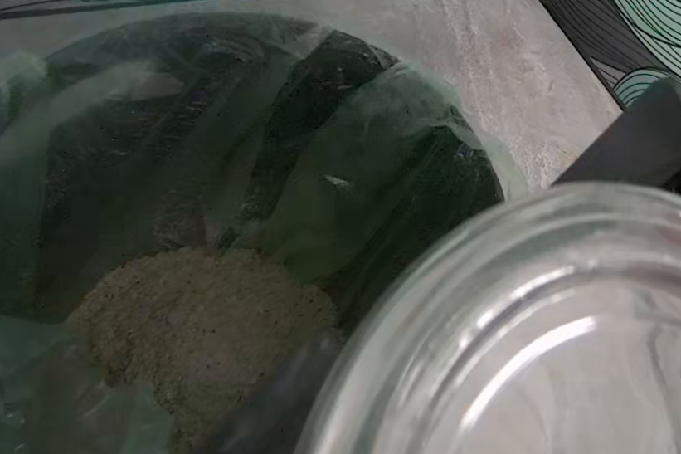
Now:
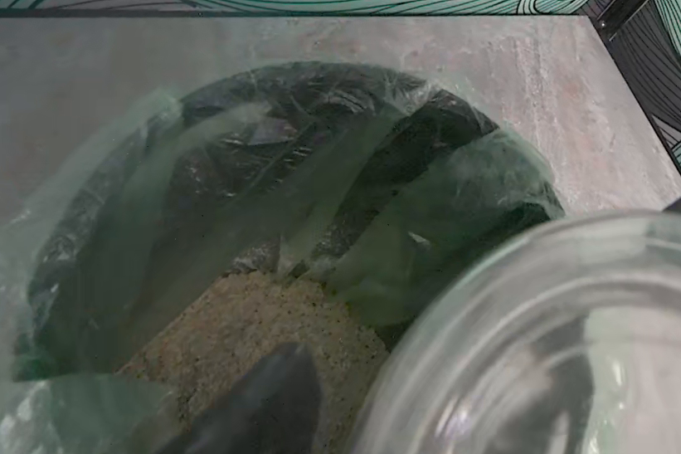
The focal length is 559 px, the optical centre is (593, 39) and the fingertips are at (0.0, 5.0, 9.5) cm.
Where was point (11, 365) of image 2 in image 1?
out of view
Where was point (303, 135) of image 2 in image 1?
[192, 89]
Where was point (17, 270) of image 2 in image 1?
out of view
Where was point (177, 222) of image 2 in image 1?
[67, 186]
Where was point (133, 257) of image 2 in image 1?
[22, 223]
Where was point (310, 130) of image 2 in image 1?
[200, 83]
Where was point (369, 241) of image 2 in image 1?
[290, 194]
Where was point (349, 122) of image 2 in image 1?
[240, 71]
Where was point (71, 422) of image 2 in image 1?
out of view
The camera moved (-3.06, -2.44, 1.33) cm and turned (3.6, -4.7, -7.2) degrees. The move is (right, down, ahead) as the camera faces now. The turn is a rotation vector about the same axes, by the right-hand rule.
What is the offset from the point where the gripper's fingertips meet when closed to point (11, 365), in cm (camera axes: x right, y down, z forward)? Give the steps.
In image 1: out of view, so can't triangulate
Depth by eye: about 13.3 cm
Right of the camera: about -13.9 cm
Down from the camera: about 7.3 cm
From the fingertips = (right, down, depth) - fingertips = (-13.9, 7.3, 13.3) - (0.0, 5.0, 9.5) = (-13.9, 2.3, 3.8) cm
Between the fingers? no
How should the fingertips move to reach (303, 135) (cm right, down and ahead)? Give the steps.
In image 1: (192, 89)
Lens distortion: small
Corrected for the turn = (192, 89) rotated by (-3.6, 4.7, 7.2) degrees = (251, 75)
Parallax in y = 75 - 135 = -60 px
Pixels from centre = 75 - 39 = 36 px
Depth = (focal length * move down - pixels from centre * move ahead) / parallax = (559 * (-2.44) - 36 * 1.33) / (-60) = (-1363.96 - 47.88) / (-60) = -1411.84 / (-60) = 23.5 cm
Right of the camera: about -12.2 cm
Down from the camera: about 3.8 cm
From the fingertips = (right, down, depth) - fingertips = (-12.2, 3.8, 23.5) - (0.0, 5.0, 9.5) = (-12.2, -1.2, 14.0) cm
Between the fingers? no
